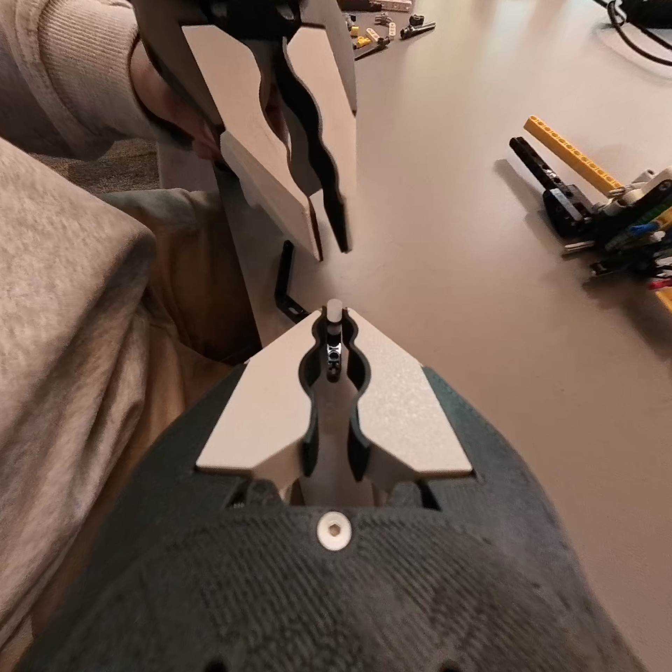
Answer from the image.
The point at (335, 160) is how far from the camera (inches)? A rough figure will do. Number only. 5
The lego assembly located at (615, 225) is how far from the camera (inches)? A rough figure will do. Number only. 8
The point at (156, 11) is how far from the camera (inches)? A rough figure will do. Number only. 4
